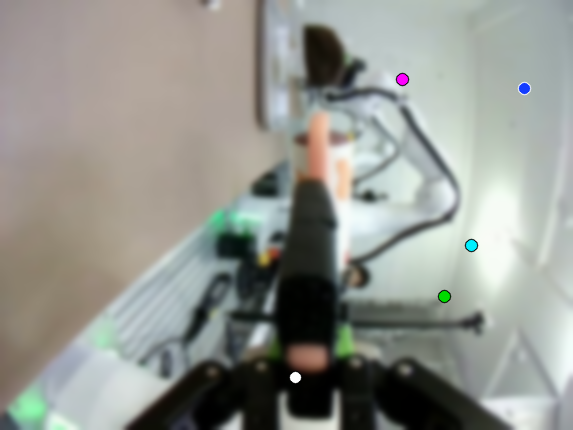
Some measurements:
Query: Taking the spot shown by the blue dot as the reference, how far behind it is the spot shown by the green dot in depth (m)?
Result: 1.89m
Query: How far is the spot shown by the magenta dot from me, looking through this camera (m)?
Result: 3.51m
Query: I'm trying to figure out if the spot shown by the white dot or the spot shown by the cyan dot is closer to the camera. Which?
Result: the spot shown by the white dot
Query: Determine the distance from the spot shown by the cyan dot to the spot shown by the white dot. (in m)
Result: 3.96m
